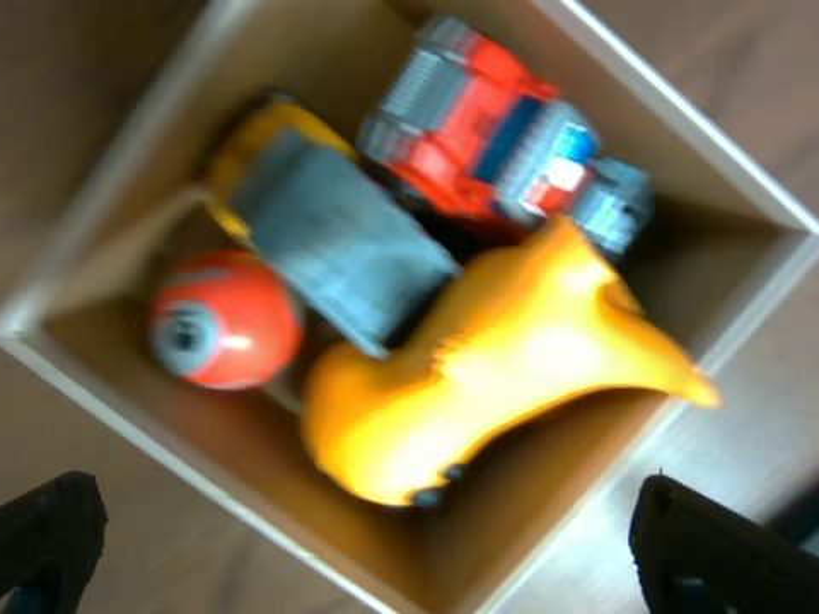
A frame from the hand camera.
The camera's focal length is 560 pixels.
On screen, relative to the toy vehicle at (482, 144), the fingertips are lower.
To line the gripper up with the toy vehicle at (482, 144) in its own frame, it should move 4.2 centimeters to the right and 4.0 centimeters up.
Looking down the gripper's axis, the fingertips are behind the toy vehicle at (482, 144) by 12.0 centimeters.
